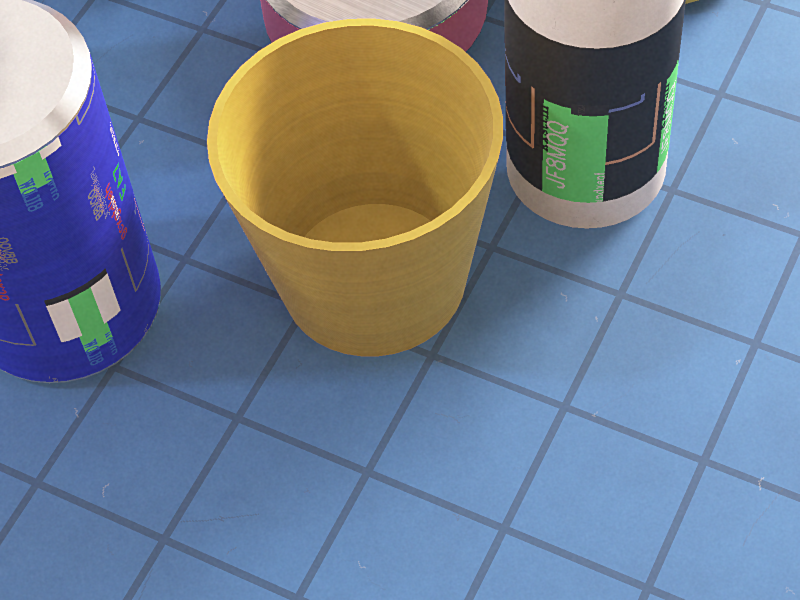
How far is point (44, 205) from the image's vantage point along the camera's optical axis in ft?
1.618

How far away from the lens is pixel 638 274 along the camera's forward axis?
582 mm

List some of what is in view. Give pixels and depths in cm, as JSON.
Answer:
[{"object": "cup", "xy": [360, 174], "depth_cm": 59.0}]

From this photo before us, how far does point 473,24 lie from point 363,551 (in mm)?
207

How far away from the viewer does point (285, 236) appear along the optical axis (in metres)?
0.500

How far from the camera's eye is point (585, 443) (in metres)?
0.548

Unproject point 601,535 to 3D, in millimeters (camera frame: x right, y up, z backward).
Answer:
(62, -73, -530)

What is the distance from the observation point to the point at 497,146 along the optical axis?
51.4 centimetres

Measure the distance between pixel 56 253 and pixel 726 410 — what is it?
0.711ft

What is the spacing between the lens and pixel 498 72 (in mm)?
635

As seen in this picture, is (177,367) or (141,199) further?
(141,199)

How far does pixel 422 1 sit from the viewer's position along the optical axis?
60.9 centimetres

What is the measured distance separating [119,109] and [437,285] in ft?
0.543

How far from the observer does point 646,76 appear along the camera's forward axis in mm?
533

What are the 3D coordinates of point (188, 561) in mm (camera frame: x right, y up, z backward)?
(-66, -81, -534)

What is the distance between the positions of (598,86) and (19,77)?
0.574 feet

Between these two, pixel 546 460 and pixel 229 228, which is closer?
pixel 546 460
